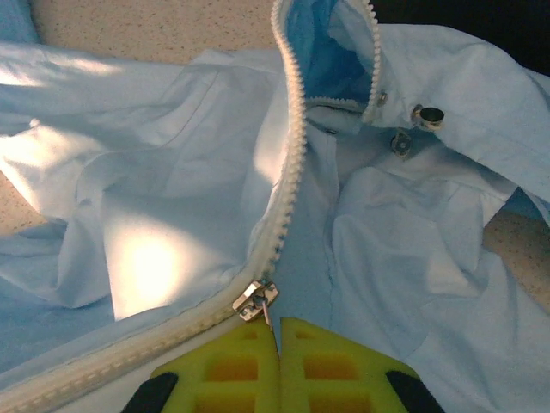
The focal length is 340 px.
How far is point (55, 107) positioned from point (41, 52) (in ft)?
0.215

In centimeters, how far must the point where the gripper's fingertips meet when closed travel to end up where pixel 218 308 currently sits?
1.9

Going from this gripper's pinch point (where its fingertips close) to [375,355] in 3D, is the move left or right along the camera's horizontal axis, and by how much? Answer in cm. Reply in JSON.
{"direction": "right", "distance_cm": 1.9}

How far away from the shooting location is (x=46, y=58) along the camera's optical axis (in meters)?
0.349

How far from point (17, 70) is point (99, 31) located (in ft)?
0.368

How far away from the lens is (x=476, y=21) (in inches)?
12.39

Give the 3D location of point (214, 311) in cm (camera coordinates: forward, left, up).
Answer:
(9.3, 1.7, -2.8)

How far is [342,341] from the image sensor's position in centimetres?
7.5

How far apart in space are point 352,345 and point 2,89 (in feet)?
1.412

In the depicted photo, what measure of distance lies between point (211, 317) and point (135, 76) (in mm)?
331

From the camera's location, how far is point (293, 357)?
0.069 m

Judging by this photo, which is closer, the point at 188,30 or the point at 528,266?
the point at 528,266

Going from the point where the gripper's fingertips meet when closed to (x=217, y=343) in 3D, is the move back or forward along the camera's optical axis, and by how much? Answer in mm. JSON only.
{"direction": "back", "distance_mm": 18}

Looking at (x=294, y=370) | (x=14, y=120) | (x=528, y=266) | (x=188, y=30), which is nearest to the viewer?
(x=294, y=370)

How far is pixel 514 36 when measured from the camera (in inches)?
11.93

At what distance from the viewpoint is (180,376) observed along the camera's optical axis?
2.46 inches

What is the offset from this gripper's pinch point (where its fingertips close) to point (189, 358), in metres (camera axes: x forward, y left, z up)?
(-0.024, 0.019, 0.004)

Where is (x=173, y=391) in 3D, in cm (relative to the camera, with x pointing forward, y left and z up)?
(5.8, 1.8, -3.2)

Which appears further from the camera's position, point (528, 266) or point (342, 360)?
point (528, 266)

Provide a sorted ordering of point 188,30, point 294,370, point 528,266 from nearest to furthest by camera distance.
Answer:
1. point 294,370
2. point 528,266
3. point 188,30

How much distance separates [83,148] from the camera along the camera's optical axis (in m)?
0.307

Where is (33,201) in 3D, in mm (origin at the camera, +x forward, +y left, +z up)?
(312, 228, 8)

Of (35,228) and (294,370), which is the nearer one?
(294,370)

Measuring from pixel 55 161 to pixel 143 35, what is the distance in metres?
0.199

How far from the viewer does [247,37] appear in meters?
0.404

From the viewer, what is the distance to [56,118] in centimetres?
32.2

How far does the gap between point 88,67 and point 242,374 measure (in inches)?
15.11
